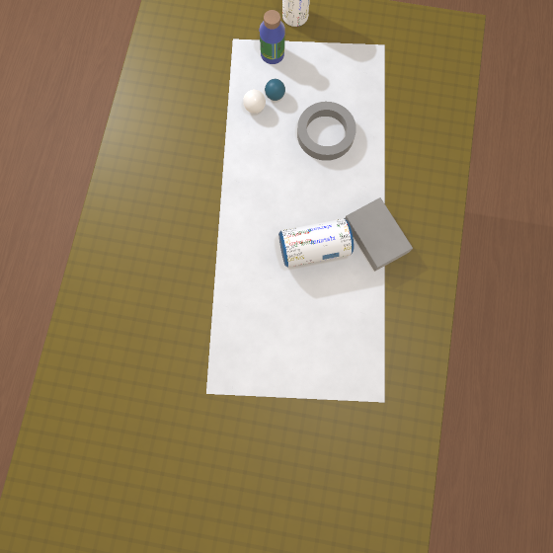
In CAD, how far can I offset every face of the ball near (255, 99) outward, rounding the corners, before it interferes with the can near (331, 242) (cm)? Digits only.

24.7

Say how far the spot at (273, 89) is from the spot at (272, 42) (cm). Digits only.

8.4

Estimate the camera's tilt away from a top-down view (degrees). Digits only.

12

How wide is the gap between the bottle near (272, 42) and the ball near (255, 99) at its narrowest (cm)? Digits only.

7.9

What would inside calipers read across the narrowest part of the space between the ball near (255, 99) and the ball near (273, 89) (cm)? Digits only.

0.6

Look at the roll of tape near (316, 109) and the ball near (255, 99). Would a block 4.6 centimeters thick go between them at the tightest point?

Yes

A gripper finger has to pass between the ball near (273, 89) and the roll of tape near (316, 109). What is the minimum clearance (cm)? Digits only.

5.3

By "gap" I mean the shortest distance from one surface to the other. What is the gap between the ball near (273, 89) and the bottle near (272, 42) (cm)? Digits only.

5.0

